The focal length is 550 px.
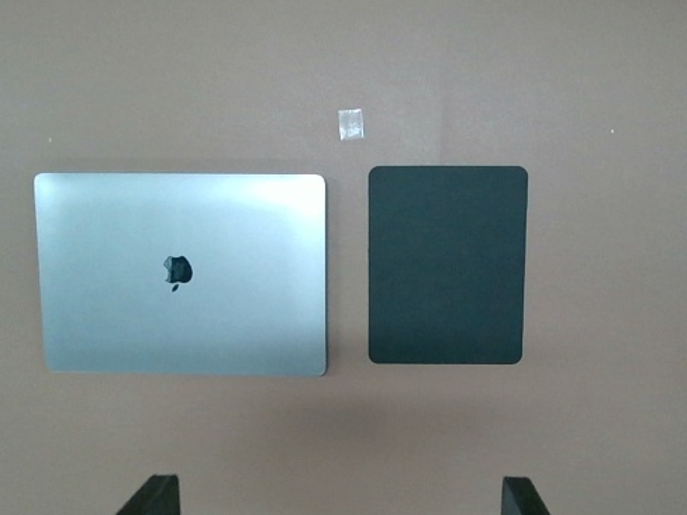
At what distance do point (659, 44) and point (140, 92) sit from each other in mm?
526

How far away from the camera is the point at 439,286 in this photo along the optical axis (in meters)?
0.57

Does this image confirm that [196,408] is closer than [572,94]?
No

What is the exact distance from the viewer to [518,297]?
0.56 metres

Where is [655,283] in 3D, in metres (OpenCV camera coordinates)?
(0.326, 0.027, 0.548)

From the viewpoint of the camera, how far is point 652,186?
0.54 metres

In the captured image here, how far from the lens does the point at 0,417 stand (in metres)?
0.62

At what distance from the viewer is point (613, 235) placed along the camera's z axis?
0.55 m

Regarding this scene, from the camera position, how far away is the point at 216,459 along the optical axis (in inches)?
23.73

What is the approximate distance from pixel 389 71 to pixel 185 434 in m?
0.44

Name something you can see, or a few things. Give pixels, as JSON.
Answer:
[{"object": "small clear scrap", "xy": [352, 123]}]

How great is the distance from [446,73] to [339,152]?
0.437 ft

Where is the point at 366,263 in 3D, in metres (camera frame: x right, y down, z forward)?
(0.025, 0.007, 0.572)

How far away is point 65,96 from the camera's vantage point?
585mm

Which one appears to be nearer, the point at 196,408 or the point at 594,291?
the point at 594,291

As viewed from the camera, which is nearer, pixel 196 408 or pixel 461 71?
pixel 461 71

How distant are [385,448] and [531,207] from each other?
0.30 m

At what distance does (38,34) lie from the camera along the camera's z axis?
583 millimetres
